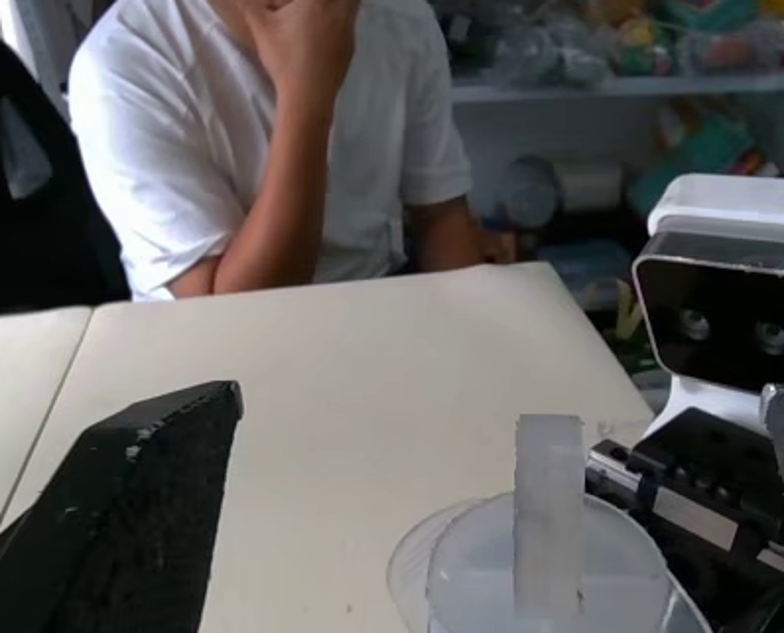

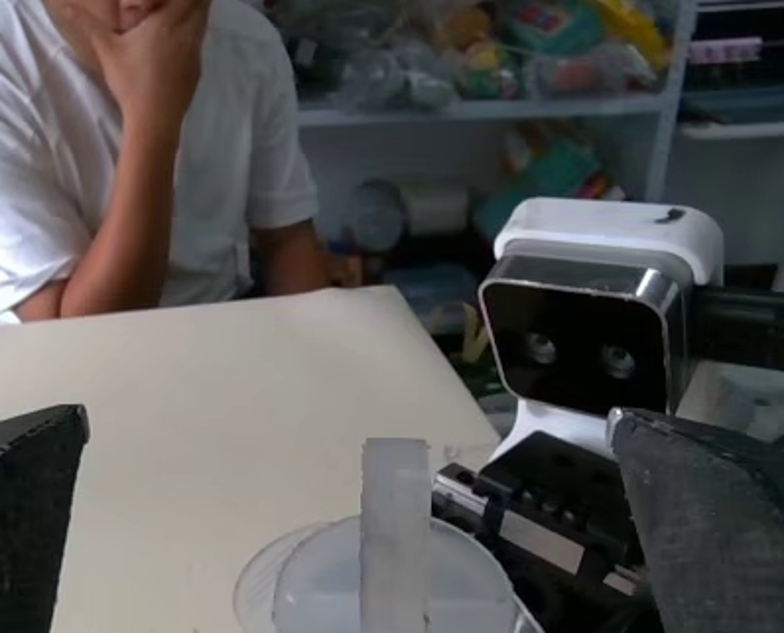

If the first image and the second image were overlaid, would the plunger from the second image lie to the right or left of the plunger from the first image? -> left
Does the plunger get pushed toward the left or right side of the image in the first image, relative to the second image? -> right
